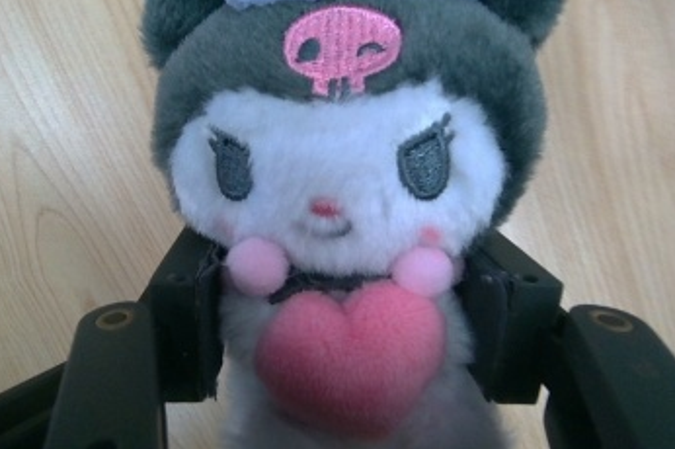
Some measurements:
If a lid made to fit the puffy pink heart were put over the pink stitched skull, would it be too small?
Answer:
no
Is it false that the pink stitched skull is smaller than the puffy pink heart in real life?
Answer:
no
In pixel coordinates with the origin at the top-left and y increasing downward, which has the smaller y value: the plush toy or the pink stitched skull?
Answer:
the pink stitched skull
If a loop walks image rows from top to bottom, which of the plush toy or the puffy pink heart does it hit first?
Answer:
the plush toy
